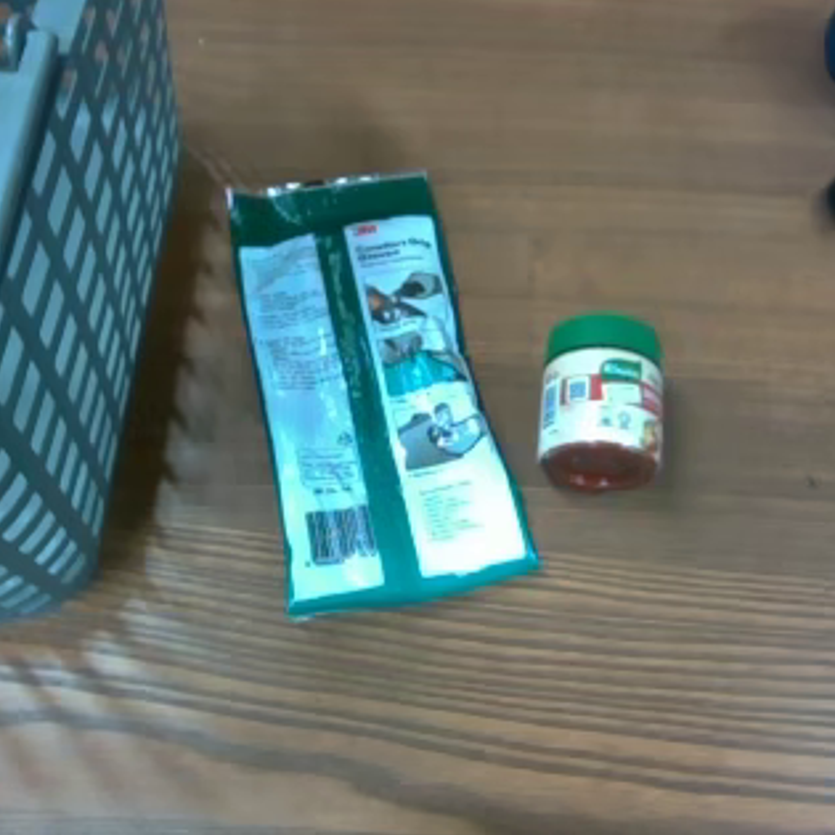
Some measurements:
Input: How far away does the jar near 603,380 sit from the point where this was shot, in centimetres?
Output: 46.0
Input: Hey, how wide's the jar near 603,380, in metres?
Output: 0.063
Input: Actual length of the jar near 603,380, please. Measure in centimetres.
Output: 9.7
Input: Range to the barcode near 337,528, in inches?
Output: 18.6
